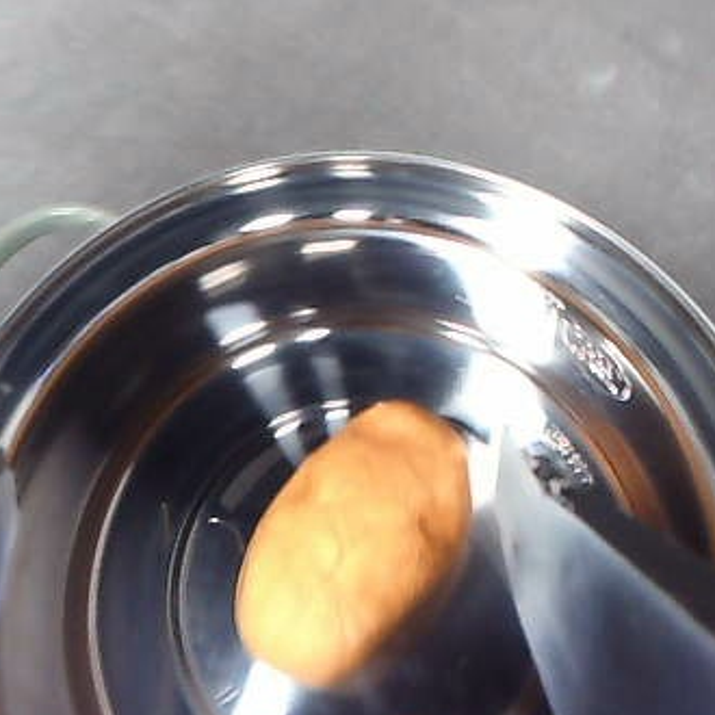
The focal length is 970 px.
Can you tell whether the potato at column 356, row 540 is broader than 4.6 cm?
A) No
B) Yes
B

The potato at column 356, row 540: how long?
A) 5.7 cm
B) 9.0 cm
B

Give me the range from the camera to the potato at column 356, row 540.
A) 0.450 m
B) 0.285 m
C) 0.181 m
B

